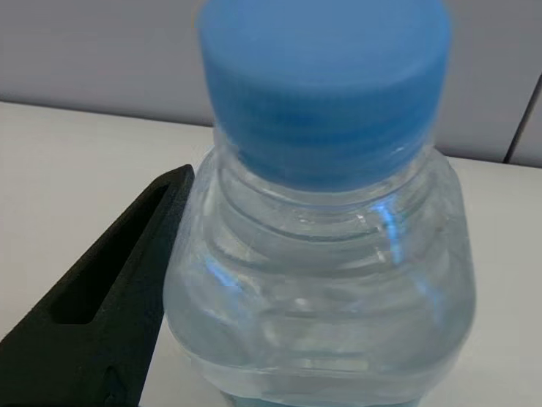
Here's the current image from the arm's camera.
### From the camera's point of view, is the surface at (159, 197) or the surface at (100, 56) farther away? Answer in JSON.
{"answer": "surface at (100, 56)"}

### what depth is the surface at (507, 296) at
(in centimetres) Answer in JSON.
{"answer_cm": 21.8}

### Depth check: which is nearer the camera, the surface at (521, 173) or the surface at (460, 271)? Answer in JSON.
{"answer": "surface at (460, 271)"}

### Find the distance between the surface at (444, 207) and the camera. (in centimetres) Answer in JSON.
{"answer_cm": 25.5}

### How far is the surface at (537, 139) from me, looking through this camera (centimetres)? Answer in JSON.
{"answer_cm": 26.0}

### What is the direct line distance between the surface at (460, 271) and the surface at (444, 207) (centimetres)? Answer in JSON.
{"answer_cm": 4.3}

